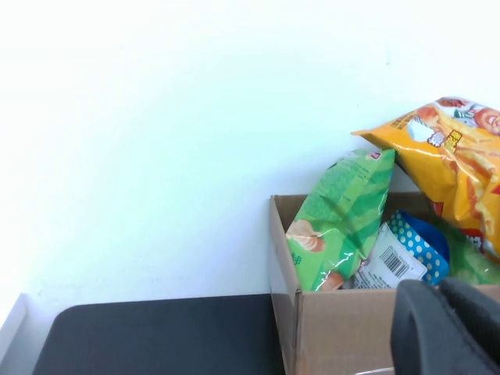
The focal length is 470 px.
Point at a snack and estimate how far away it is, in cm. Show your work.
Position in the image: (333, 228)
Edges: (308, 196), (376, 236)
Span in the image = √((376 − 308)² + (236 − 196)²) = 79 px
Actual span ≈ 8.1 cm
Depth = focal length × actual span / span in the image = 470 × 8.1 / 79 = 48.2 cm
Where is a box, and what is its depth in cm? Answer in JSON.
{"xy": [333, 332], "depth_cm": 43.1}
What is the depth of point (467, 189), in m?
0.42
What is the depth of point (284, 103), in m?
0.54
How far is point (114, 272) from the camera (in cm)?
62.5
